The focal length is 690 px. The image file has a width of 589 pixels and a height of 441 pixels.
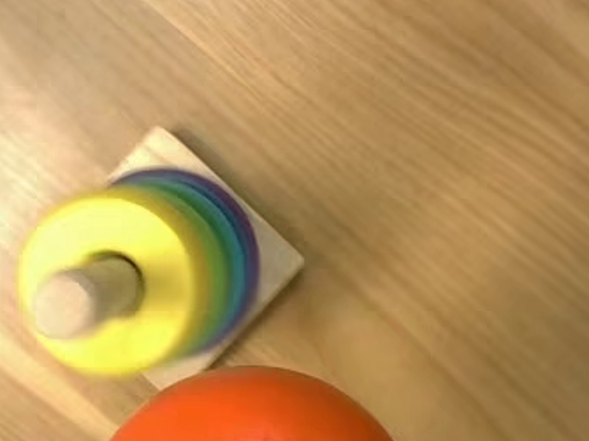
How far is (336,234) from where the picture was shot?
1.020ft

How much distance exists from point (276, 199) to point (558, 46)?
0.468ft

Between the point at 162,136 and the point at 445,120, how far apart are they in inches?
4.96

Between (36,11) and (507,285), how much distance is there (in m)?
0.243

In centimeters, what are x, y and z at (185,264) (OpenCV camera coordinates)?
(-2.6, 1.1, 16.1)

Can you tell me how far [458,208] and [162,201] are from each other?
0.180 meters

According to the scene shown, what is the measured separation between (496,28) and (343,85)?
0.237ft

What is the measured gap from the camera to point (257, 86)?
30.8 cm

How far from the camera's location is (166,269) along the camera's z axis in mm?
160

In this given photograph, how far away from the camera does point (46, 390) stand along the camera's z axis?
299 millimetres

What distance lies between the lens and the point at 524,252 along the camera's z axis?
1.043 ft

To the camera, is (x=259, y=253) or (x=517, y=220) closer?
(x=259, y=253)

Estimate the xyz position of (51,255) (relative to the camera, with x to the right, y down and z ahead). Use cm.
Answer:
(-5.9, 0.8, 16.2)

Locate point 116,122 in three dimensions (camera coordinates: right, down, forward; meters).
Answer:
(-0.079, -0.043, 0.303)

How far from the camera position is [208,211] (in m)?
0.214

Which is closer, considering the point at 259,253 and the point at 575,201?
the point at 259,253

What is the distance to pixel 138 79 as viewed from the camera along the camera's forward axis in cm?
30.4

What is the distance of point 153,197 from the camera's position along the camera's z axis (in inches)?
6.68

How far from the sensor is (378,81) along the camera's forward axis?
0.313 metres

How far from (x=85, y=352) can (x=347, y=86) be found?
193mm
